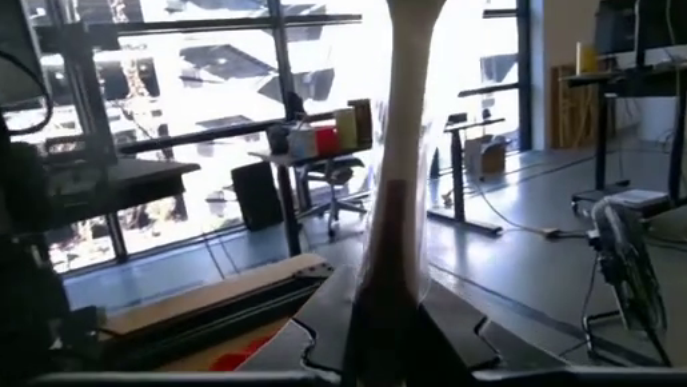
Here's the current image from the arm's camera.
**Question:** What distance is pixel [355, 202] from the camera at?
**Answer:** 368.5 cm

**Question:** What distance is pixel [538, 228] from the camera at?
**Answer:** 295.3 cm

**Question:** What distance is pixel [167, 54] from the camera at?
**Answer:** 312.8 cm

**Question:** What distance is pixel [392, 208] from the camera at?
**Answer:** 7.2 cm

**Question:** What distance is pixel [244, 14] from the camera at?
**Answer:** 330.4 cm

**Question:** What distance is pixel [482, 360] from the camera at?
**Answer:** 6.0 cm

